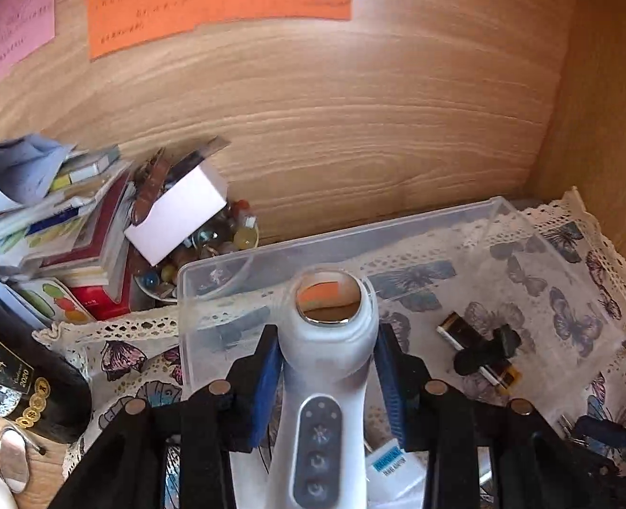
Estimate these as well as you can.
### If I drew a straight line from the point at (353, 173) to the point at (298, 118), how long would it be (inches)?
3.3 inches

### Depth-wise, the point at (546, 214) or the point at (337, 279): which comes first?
the point at (337, 279)

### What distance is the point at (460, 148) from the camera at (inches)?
11.5 inches

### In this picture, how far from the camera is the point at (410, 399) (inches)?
2.8 inches

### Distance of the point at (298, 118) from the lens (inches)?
9.1 inches

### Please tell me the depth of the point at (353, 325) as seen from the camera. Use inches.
3.8 inches

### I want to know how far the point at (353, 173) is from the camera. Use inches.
11.2 inches

